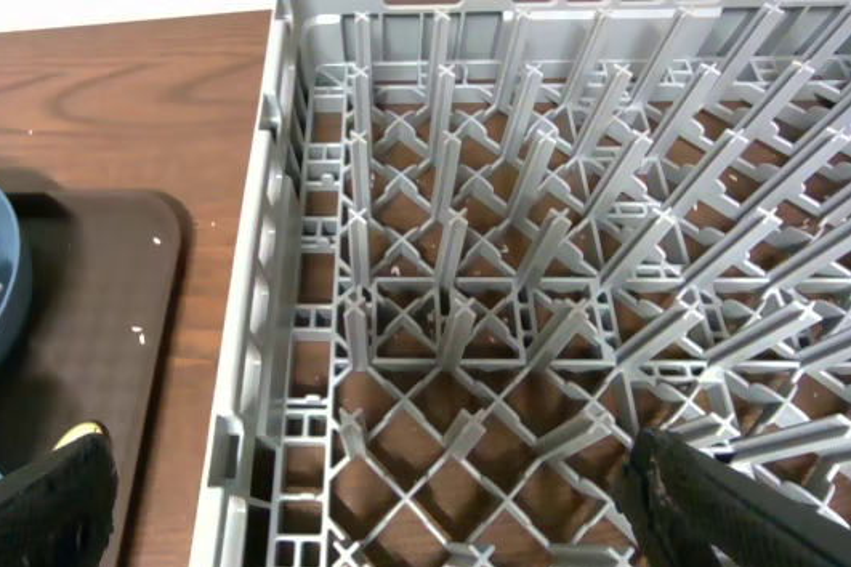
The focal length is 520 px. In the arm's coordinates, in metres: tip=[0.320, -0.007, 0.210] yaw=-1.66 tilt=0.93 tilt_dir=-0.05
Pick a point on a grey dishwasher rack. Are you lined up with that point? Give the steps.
Grey dishwasher rack: pixel (494, 241)
Spot straight below the gripper: (381, 538)
Gap right in the image ≈ 0.079 m
Gap up in the image ≈ 0.180 m
Image right, in the arm's axes = (cos(yaw), sin(yaw)) = (cos(-1.66), sin(-1.66)) = (-0.089, -0.996)
Image up, in the arm's axes = (-sin(yaw), cos(yaw)) = (0.996, -0.089)
Move = gap right × image right + gap up × image up = 0.079 × (-0.089, -0.996) + 0.180 × (0.996, -0.089) = (0.172, -0.095) m
Goal = tip + move = (0.320, -0.007) + (0.172, -0.095) = (0.492, -0.102) m
Length of the move = √(0.172² + (-0.095)²) = 0.196 m
Lined up (within 0.02 m)? 0.196 ≥ 0.02, so no
